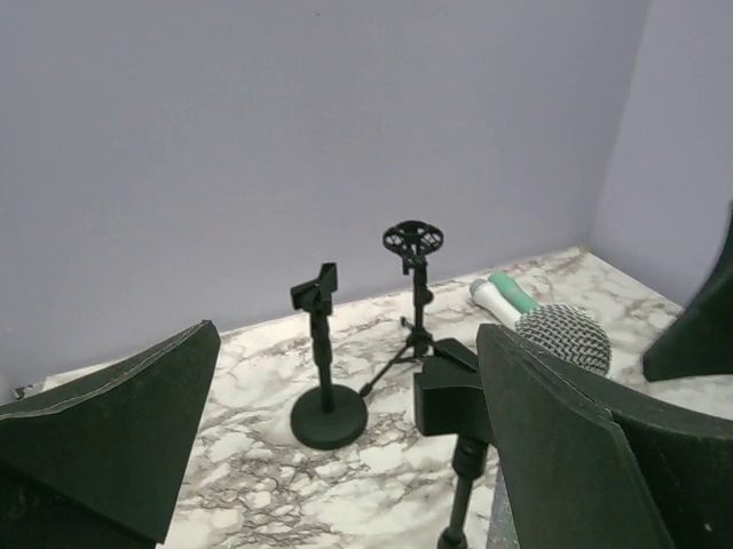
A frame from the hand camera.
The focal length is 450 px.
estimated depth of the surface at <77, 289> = 0.688 m.
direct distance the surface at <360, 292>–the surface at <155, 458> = 0.790 m.
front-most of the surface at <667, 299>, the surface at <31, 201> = The surface at <31, 201>.
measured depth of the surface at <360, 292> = 0.893 m.
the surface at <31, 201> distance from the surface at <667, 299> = 1.085 m.
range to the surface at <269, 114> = 0.669 m.
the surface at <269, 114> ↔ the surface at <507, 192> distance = 0.497 m.
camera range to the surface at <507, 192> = 0.908 m.
